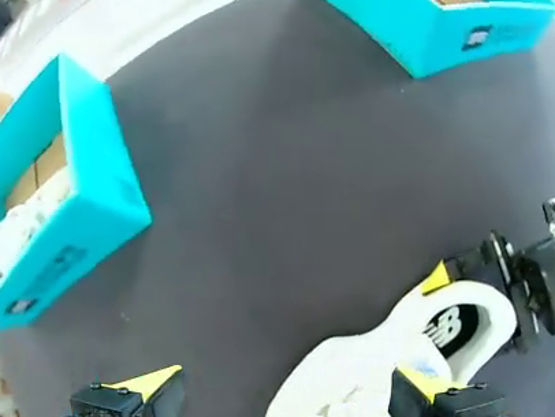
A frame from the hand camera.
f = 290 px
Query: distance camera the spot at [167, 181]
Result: Close to 36.7 cm.
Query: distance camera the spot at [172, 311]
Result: Close to 32.5 cm.
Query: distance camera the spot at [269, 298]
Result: Close to 31.3 cm.
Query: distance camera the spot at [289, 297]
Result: Close to 31.0 cm.
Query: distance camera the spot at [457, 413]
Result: Close to 5.1 cm.
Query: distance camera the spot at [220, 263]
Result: Close to 33.0 cm.
